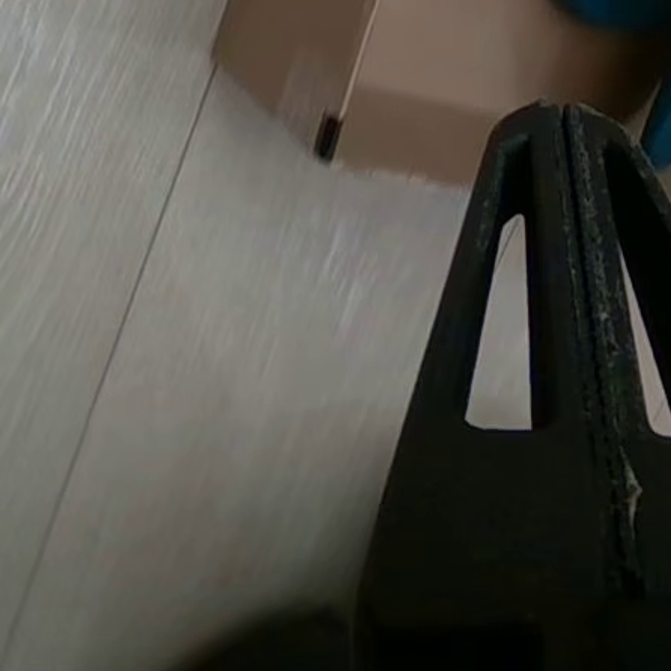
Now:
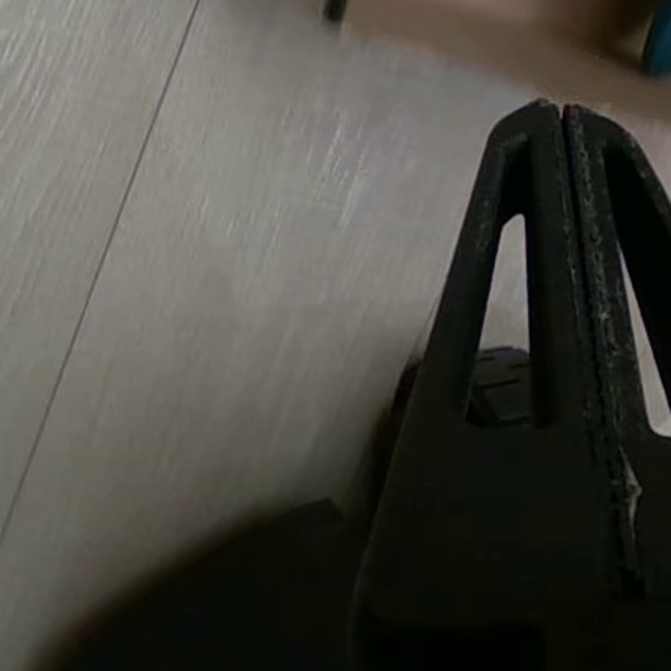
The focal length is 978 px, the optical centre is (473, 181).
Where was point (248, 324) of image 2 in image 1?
[250, 432]
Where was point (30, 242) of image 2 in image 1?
[30, 367]
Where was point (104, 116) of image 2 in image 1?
[103, 241]
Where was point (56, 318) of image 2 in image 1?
[57, 438]
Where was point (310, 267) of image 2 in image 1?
[311, 372]
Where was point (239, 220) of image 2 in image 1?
[239, 332]
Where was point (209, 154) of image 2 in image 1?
[208, 270]
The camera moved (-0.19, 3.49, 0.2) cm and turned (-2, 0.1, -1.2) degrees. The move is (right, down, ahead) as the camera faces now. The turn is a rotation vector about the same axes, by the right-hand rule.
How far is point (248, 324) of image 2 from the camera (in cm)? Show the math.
Match in image 1: (250, 432)
Lens distortion: small
Without the rotation = (250, 432) rotated by (2, -0.1, 1.2) degrees = (245, 391)
Shift in y = 391 - 324 = 67 px
Pixels from centre = 391 - 181 = 210 px
Depth = (focal length × move down - pixels from centre × move ahead) / shift = (978 × 3.49 - 210 × 0.2) / 67 = (3413.22 - 42) / 67 = 3371.22 / 67 = 50.3 cm
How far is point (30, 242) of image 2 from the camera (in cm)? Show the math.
Match in image 1: (30, 367)
Lens distortion: small
Without the rotation = (30, 367) rotated by (2, -0.1, 1.2) degrees = (27, 323)
Shift in y = 323 - 242 = 81 px
Pixels from centre = 323 - 181 = 142 px
Depth = (focal length × move down - pixels from centre × move ahead) / shift = (978 × 3.49 - 142 × 0.2) / 81 = (3413.22 - 28.4) / 81 = 3384.82 / 81 = 41.8 cm
